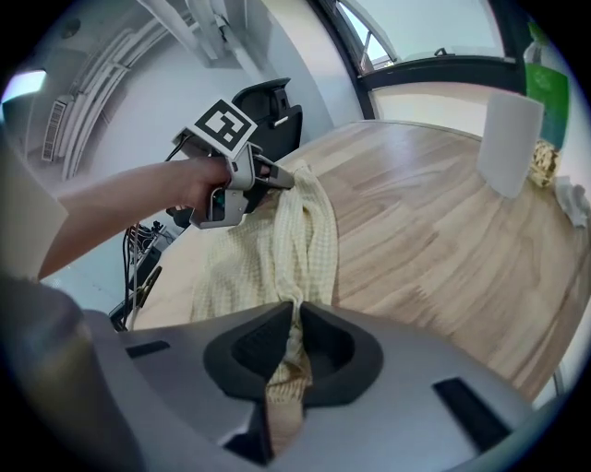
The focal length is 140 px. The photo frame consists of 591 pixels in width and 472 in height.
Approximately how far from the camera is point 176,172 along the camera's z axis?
0.408 feet

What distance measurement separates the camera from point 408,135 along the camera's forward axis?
21.0cm

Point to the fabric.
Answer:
[295,230]

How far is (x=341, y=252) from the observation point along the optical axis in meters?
0.134

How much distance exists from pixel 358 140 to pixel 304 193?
0.239 m

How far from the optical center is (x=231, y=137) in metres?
0.126

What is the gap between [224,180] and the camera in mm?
160

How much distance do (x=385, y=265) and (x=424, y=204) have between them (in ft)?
0.273

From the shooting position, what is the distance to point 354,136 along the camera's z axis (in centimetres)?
32.1

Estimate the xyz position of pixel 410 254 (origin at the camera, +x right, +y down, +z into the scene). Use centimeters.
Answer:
(9.5, 1.8, 9.6)

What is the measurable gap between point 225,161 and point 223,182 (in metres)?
0.027

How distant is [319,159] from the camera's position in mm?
312

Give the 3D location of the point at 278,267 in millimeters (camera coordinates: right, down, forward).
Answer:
(-18, 35, 140)

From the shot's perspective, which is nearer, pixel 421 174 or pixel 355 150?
pixel 421 174

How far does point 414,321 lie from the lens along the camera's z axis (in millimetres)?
68

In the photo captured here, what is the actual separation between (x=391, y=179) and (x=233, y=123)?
0.682 feet

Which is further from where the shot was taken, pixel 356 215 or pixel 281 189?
pixel 281 189
